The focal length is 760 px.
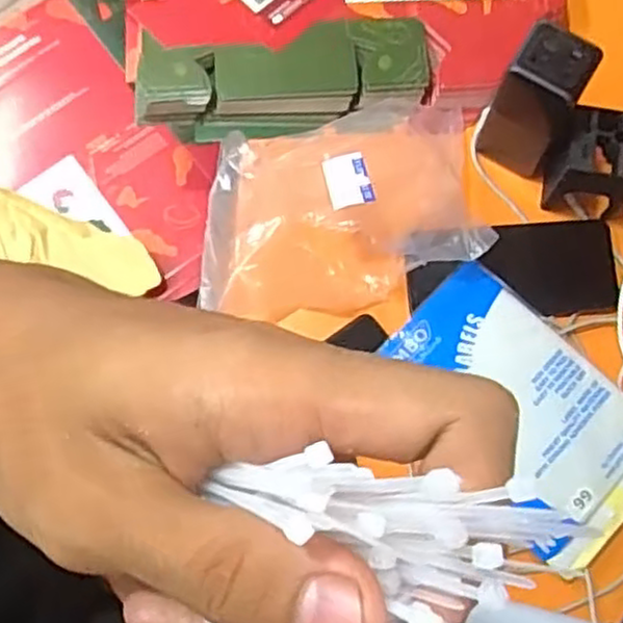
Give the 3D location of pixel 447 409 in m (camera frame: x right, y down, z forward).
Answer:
(0.024, 0.017, 0.132)

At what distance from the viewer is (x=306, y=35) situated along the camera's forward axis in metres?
0.624

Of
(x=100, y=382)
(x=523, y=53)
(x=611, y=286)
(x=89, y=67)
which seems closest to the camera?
(x=100, y=382)

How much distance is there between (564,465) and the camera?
55.3 cm

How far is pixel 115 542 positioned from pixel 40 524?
0.018 m

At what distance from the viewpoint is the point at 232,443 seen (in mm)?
136

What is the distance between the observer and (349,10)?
2.061 feet

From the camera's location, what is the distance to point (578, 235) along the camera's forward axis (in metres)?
0.609

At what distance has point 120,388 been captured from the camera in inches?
5.68

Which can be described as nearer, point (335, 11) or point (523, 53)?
point (523, 53)

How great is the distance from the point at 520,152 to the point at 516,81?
0.278 feet

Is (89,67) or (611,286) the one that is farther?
(89,67)

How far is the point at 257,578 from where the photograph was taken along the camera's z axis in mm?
128

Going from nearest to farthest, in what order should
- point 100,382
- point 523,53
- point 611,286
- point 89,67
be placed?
point 100,382 → point 523,53 → point 611,286 → point 89,67

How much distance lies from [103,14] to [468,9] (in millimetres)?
417

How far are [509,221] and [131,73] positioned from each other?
13.70 inches

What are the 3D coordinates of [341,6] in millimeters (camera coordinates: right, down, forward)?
(25, -251, 628)

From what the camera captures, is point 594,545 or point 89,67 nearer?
point 594,545

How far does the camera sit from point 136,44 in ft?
2.130

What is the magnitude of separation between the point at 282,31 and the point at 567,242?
0.290 m

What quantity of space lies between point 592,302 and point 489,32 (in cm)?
23.6

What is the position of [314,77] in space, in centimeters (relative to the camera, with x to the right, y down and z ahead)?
(0.3, -18.9, 61.5)

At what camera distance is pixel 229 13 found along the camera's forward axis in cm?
63.4
